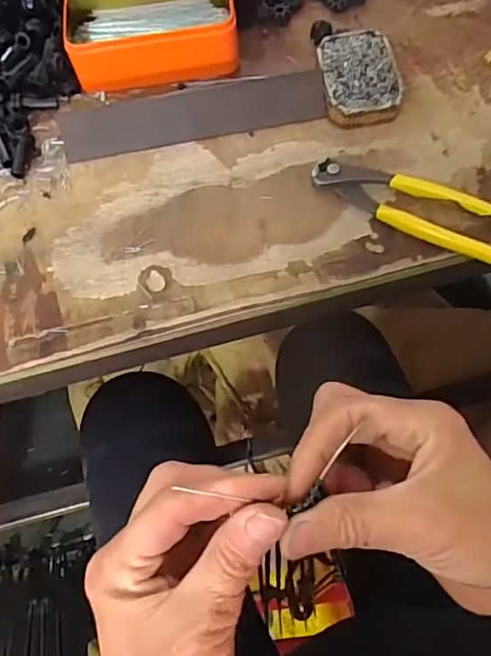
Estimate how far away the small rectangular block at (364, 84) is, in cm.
47.0
